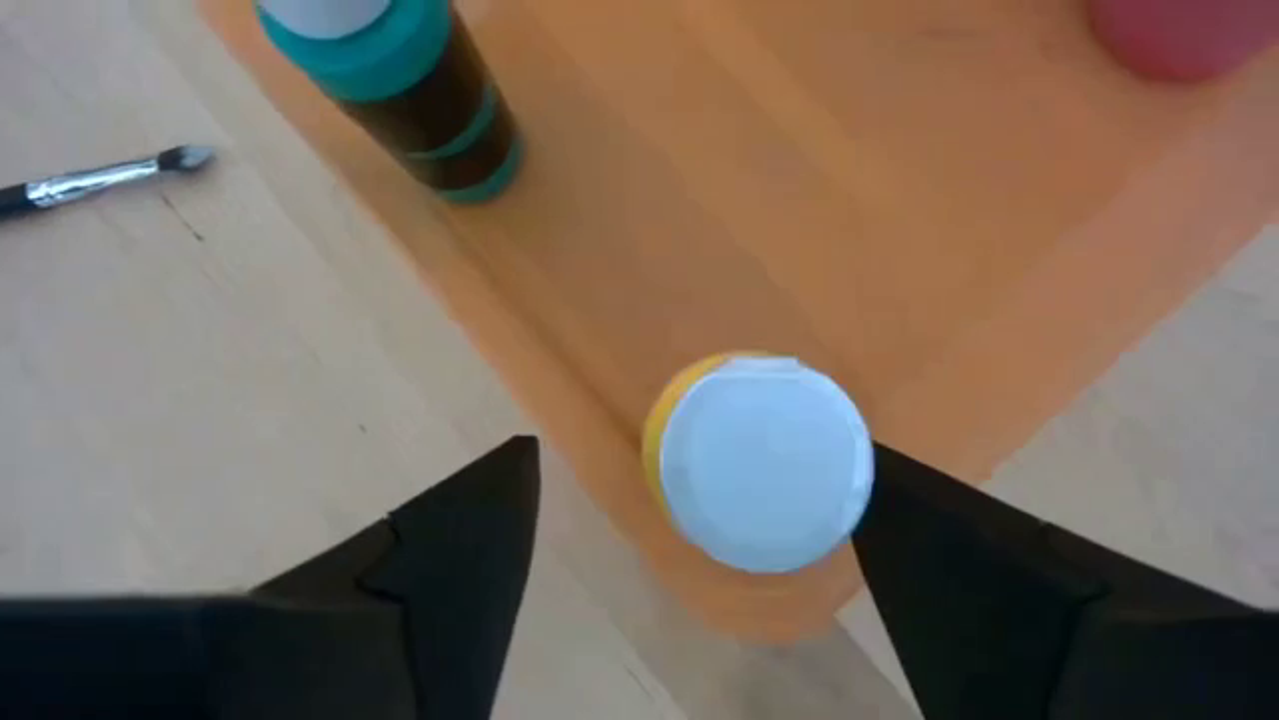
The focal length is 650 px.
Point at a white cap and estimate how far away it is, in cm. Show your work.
Position in the image: (766, 461)
Edges: (660, 464), (872, 464)
Apparent size = 872 - 660 = 212 px
True size ~ 2.6 cm
Distance from the camera = focal length * true size / apparent size = 650 * 2.6 / 212 = 8.0 cm
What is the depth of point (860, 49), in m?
0.189
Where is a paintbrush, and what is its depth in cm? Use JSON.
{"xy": [46, 193], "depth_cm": 19.6}
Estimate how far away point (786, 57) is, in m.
0.191
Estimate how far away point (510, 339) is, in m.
0.188
